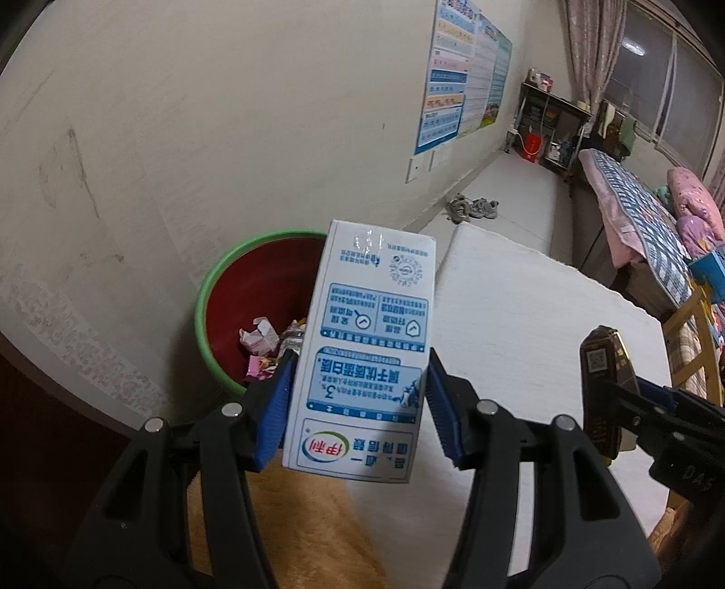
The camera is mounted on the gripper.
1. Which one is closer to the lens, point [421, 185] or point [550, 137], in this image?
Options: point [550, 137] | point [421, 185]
point [421, 185]
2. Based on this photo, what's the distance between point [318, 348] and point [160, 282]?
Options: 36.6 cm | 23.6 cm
36.6 cm
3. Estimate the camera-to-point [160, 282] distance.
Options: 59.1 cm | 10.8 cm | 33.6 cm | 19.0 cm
33.6 cm
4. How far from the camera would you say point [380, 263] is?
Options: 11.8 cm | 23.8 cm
11.8 cm
